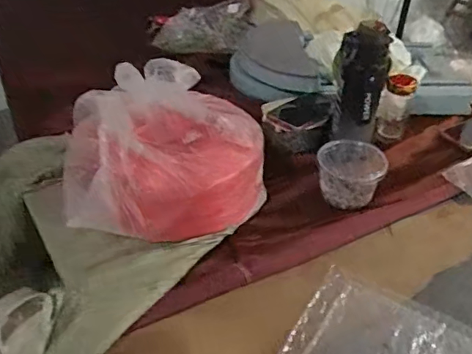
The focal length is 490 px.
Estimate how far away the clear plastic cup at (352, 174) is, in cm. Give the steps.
Endpoints: (317, 166), (388, 166)
Real span ≈ 12.3 cm
Span in the image = 388 − 317 = 71 px
Depth = focal length × real span / span in the image = 490 × 12.3 / 71 = 84.9 cm
